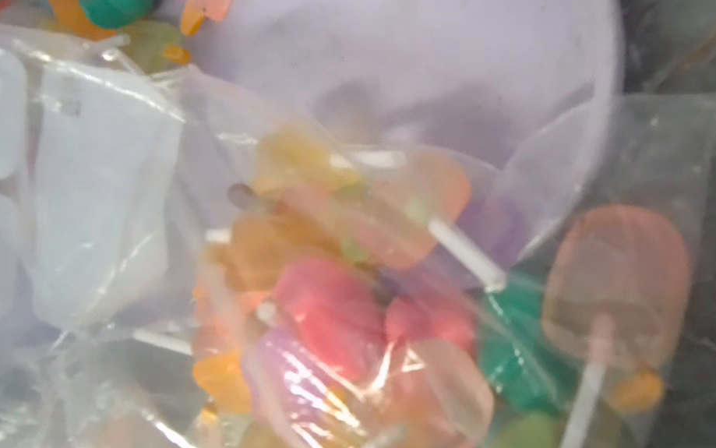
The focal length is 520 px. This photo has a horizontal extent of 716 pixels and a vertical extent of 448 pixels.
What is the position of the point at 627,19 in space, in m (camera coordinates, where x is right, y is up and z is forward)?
(0.044, 0.031, 0.079)

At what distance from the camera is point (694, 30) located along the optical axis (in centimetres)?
7.2

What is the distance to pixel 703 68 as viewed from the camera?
7.2 centimetres

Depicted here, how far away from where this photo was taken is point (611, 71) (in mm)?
78

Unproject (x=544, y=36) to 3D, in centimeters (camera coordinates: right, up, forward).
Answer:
(3.3, 3.1, 8.7)

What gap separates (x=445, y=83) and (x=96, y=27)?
110 mm

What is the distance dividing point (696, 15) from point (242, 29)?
106mm

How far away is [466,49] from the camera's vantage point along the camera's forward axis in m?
0.10

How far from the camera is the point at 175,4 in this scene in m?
0.16

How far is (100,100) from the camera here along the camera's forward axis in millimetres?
147

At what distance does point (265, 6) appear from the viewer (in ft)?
0.45

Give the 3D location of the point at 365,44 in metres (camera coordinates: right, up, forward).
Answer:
(0.003, 0.035, 0.116)

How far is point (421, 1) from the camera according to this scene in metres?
0.10

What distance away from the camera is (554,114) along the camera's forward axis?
87mm

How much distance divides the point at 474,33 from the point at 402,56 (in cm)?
1.7
